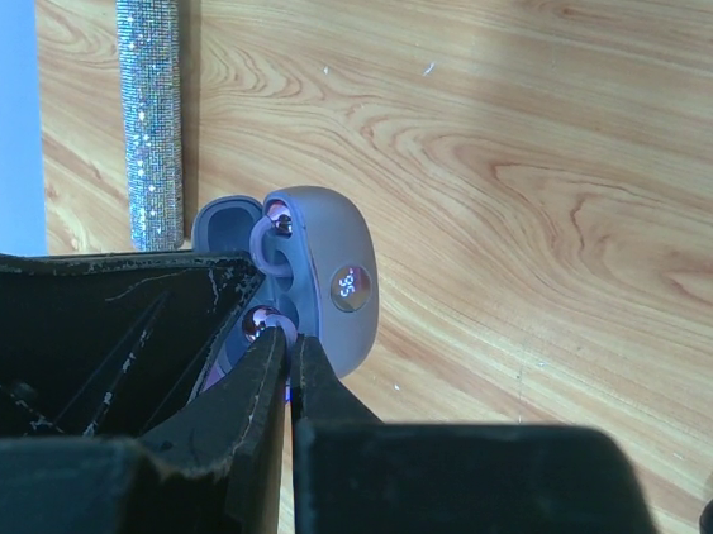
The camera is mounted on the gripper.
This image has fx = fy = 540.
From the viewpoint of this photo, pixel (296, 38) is 31cm away.
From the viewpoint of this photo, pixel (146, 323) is 14cm away.
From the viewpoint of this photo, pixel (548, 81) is 23cm away.
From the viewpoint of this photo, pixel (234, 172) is 36cm away.
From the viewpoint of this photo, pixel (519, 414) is 28cm away.
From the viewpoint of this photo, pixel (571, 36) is 23cm away.
